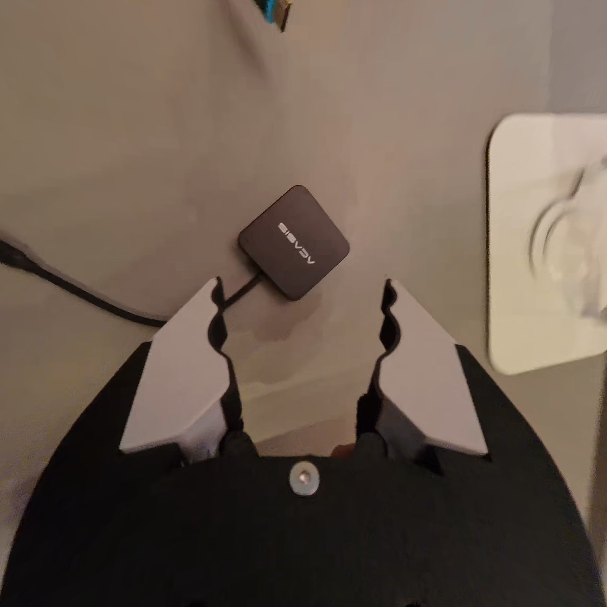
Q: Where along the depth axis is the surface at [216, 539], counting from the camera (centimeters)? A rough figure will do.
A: ~4 centimeters.
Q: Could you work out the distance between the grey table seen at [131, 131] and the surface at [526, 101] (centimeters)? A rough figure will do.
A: ~31 centimeters.
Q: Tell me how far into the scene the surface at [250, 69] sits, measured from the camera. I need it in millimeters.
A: ~169 millimeters.
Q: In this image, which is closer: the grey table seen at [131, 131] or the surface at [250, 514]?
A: The surface at [250, 514].
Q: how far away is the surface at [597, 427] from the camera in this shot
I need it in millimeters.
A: ~289 millimeters.
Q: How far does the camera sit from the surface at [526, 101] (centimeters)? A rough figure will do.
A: ~22 centimeters.
